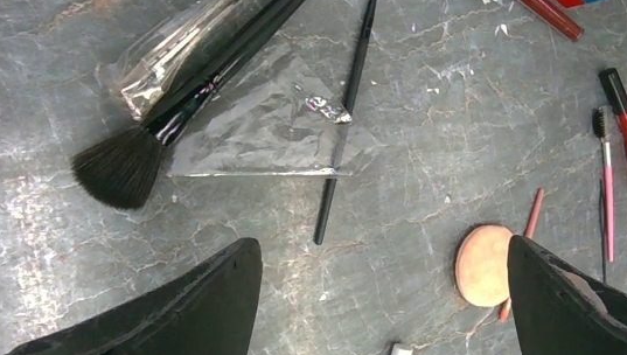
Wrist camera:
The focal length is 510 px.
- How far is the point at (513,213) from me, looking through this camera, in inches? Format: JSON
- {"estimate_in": 14}
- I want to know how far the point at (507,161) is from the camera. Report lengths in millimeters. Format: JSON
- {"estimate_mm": 355}
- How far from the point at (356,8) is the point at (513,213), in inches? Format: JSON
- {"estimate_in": 7}
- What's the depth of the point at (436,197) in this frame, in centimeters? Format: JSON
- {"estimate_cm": 34}
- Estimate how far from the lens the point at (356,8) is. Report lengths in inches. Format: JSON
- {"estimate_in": 12}
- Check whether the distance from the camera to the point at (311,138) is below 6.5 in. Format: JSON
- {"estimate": false}
